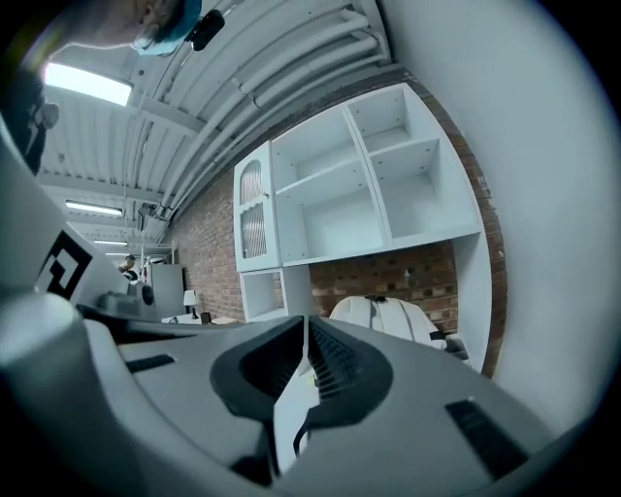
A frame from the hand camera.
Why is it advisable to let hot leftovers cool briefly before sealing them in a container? Letting them cool briefly allows steam to escape, which reduces condensation inside the container.
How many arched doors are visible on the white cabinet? One arched door.
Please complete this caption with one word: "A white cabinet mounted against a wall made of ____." Brick
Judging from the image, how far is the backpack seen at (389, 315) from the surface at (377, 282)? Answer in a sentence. The straight-line distance between the backpack seen at (389, 315) and the surface at (377, 282) is 312 mm.
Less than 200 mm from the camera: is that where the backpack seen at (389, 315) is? No
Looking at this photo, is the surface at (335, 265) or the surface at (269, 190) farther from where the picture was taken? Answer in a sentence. Given the surface at (335, 265) and the surface at (269, 190), the farther one from the lens is the surface at (335, 265).
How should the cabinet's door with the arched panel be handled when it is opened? Hold it by its small knob and swing it open gently, without pressing on the panel.
